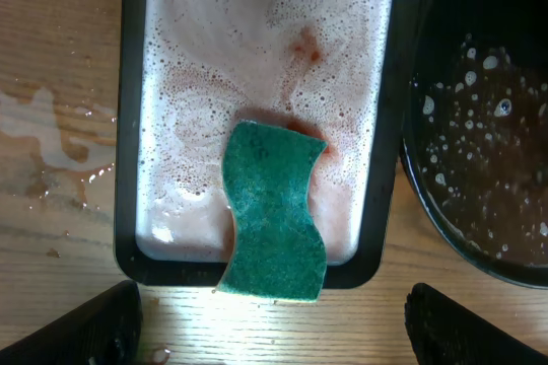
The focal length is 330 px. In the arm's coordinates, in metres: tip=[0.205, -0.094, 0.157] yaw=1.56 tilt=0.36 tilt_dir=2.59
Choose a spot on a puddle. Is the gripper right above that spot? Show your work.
Puddle: at (39, 128)
Going straight down, the gripper lands at: (235, 203)
Gap right in the picture ≈ -0.134 m
Gap up in the picture ≈ 0.051 m
Picture right, in the arm's axes = (cos(yaw), sin(yaw)) = (cos(1.56), sin(1.56)) = (0.011, 1.000)
Picture up, in the arm's axes = (-sin(yaw), cos(yaw)) = (-1.000, 0.011)
Move = gap right × picture right + gap up × picture up = -0.134 × (0.011, 1.000) + 0.051 × (-1.000, 0.011) = (-0.052, -0.133) m
Goal = tip + move = (0.205, -0.094) + (-0.052, -0.133) = (0.153, -0.227) m
Distance to move = √((-0.052)² + (-0.133)²) = 0.143 m
Lined up (within 0.02 m)? 0.143 ≥ 0.02, so no
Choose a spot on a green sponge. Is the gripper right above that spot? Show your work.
Green sponge: at (274, 207)
Going straight down, the gripper lands at: (235, 203)
Gap right in the picture ≈ 0.026 m
Gap up in the picture ≈ -0.003 m
Picture right, in the arm's axes = (cos(yaw), sin(yaw)) = (cos(1.56), sin(1.56)) = (0.011, 1.000)
Picture up, in the arm's axes = (-sin(yaw), cos(yaw)) = (-1.000, 0.011)
Move = gap right × picture right + gap up × picture up = 0.026 × (0.011, 1.000) + (-0.003) × (-1.000, 0.011) = (0.003, 0.026) m
Goal = tip + move = (0.205, -0.094) + (0.003, 0.026) = (0.208, -0.068) m
Distance to move = √(0.003² + 0.026²) = 0.026 m
Lined up (within 0.02 m)? 0.026 ≥ 0.02, so no
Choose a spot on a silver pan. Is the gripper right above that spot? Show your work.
Silver pan: at (130, 152)
Going straight down, the gripper lands at: (235, 203)
Gap right in the picture ≈ -0.072 m
Gap up in the picture ≈ 0.033 m
Picture right, in the arm's axes = (cos(yaw), sin(yaw)) = (cos(1.56), sin(1.56)) = (0.011, 1.000)
Picture up, in the arm's axes = (-sin(yaw), cos(yaw)) = (-1.000, 0.011)
Move = gap right × picture right + gap up × picture up = -0.072 × (0.011, 1.000) + 0.033 × (-1.000, 0.011) = (-0.034, -0.072) m
Goal = tip + move = (0.205, -0.094) + (-0.034, -0.072) = (0.171, -0.166) m
Distance to move = √((-0.034)² + (-0.072)²) = 0.080 m
Lined up (within 0.02 m)? 0.080 ≥ 0.02, so no
